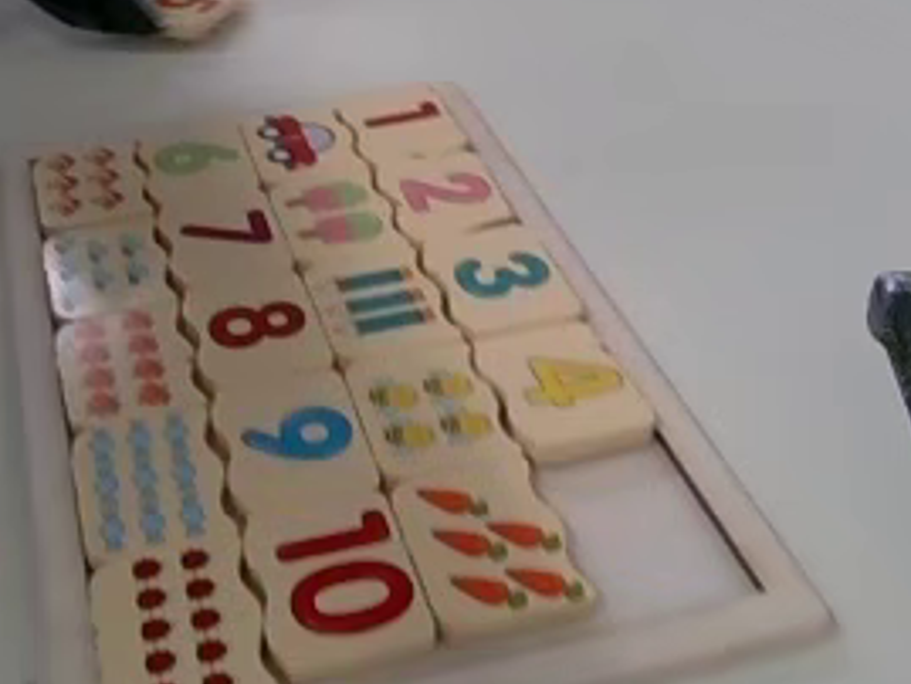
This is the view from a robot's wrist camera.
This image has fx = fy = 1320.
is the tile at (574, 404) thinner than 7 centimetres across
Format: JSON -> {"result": true}
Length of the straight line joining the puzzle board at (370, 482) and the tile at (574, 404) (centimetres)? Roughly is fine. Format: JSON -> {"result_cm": 5}
